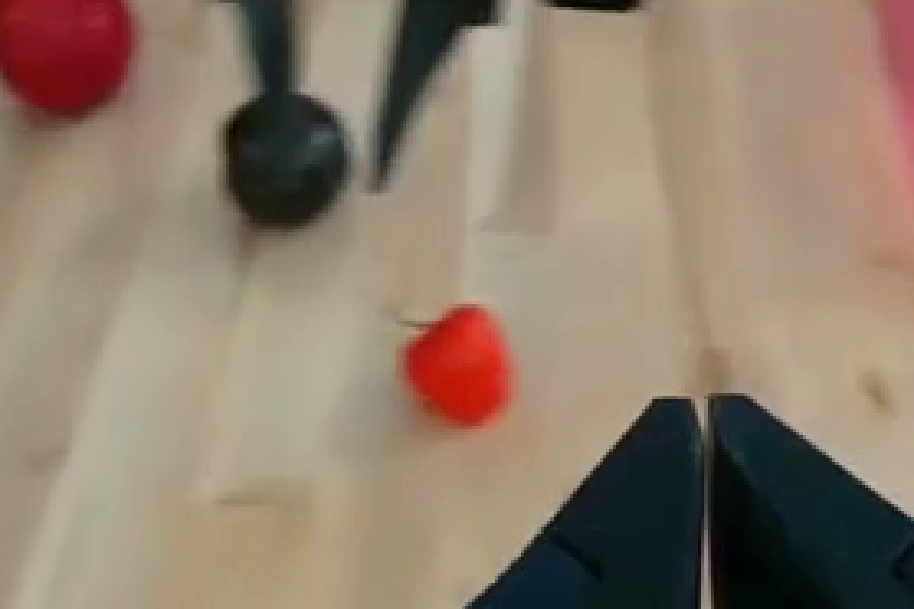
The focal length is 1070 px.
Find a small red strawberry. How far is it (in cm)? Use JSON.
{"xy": [453, 361], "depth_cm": 38.7}
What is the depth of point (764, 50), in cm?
60.4
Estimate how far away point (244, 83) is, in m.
0.532
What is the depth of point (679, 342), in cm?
44.2
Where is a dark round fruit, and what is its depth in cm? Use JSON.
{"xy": [286, 158], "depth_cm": 43.9}
